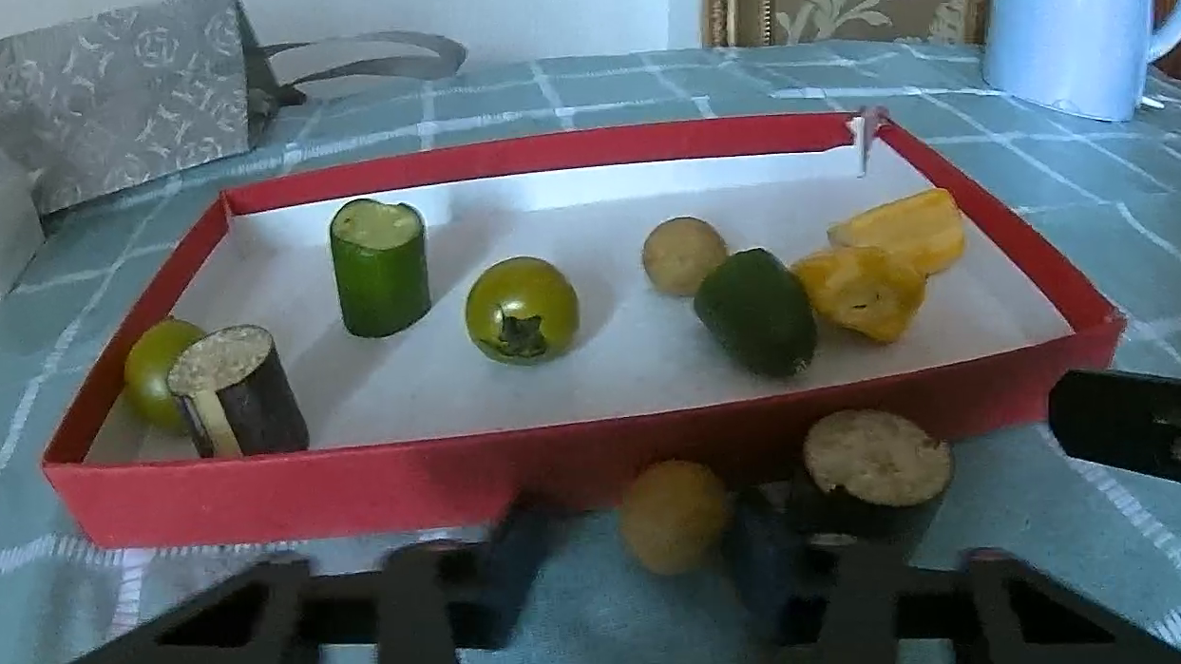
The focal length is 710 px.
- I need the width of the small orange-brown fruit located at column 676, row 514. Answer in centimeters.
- Around 2.5 cm, I'd say.
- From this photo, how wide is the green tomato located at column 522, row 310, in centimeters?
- 3.4 cm
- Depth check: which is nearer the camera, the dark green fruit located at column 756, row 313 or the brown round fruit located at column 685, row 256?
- The dark green fruit sits closer.
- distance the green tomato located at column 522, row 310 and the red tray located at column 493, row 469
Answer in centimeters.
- Estimated: 5.9 cm.
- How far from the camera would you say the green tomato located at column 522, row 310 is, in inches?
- Roughly 8.0 in.
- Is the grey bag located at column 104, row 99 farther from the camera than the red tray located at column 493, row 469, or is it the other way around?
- It's the grey bag.
